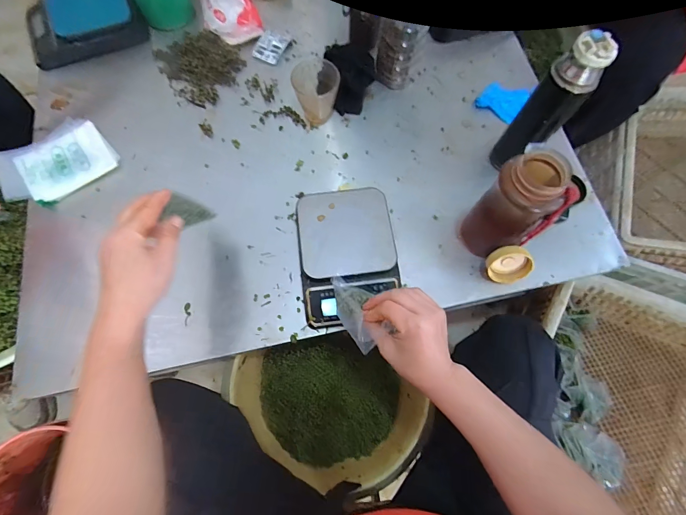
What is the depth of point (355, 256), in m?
0.522
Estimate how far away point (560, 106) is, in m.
0.491
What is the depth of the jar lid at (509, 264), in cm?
53.6
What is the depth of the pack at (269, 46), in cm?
71.4
